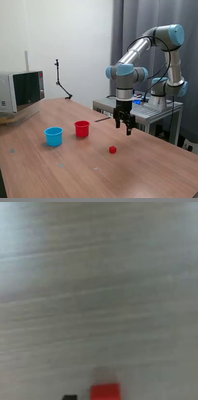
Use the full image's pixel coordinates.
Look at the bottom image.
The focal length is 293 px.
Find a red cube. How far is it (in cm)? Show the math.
Location: (105, 399)
Opposite edges: (90, 398), (121, 398)
Size in pixels = 121 - 90 = 31 px
Physical size ≈ 2.5 cm
Depth = focal length * physical size / size in pixels = 293 * 2.5 / 31 = 23.6 cm
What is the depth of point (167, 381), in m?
0.266
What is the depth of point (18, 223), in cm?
24.6
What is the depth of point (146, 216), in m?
0.247
